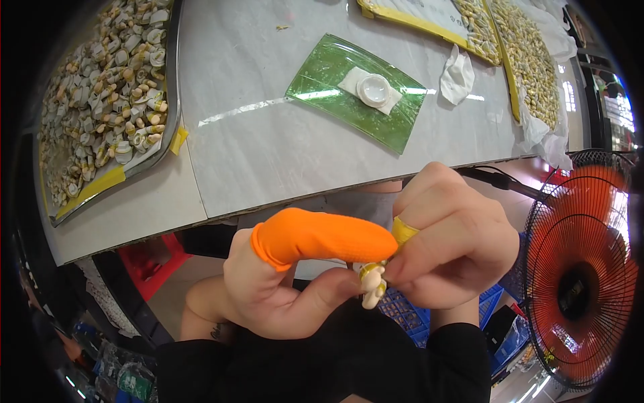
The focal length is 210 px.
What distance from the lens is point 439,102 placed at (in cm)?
15.7

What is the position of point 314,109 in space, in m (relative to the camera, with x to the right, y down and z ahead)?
(-0.011, -0.077, 0.142)

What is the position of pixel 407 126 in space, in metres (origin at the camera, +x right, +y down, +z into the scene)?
(0.066, -0.072, 0.155)

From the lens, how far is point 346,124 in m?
0.150

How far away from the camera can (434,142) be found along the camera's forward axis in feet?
0.555

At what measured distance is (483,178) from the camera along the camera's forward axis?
0.529 m

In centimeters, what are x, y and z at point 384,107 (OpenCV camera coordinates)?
(4.4, -8.2, 14.5)

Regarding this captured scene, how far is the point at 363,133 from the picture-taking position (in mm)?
154

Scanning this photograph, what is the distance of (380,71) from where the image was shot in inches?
5.33

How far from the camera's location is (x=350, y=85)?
0.134m

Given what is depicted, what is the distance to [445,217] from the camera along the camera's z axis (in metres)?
0.077

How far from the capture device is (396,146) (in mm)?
160
